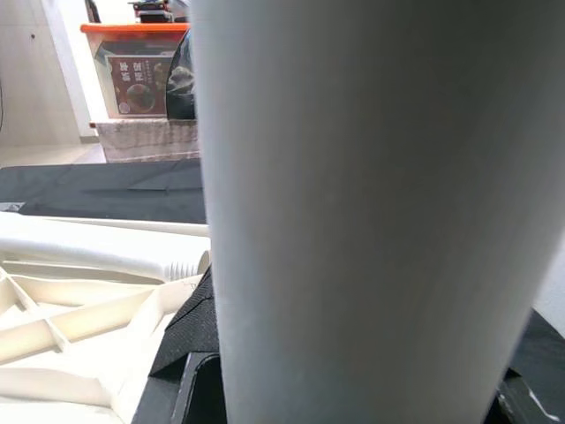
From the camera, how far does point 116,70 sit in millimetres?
1072

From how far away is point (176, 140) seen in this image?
43.57 inches

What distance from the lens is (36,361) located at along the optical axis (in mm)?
289

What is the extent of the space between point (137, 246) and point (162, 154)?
0.794 m

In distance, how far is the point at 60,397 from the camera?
0.865ft

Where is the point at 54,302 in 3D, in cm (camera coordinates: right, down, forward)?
(-22.8, 9.6, 35.0)

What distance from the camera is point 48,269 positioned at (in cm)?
38.0

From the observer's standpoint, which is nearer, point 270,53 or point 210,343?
point 270,53

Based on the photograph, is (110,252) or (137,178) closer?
(110,252)

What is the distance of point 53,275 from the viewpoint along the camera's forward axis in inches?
14.74

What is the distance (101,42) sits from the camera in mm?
1046

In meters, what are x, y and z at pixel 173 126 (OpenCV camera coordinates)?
(-0.342, -0.241, 1.092)

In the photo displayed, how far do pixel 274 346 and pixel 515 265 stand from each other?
0.037 m

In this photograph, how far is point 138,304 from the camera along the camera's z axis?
33.5cm

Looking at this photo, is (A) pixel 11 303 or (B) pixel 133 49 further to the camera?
(B) pixel 133 49

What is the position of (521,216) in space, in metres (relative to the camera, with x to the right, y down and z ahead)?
(0.031, 0.002, 0.047)

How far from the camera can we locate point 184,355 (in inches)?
2.61

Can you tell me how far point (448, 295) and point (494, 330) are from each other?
0.043 feet

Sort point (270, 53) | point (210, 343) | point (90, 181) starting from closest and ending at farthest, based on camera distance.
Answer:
point (270, 53) → point (210, 343) → point (90, 181)

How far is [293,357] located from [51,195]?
26.66 inches

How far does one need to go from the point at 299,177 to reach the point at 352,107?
0.010m

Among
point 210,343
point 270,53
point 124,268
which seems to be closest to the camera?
point 270,53

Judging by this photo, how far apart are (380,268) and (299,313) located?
0.044 ft
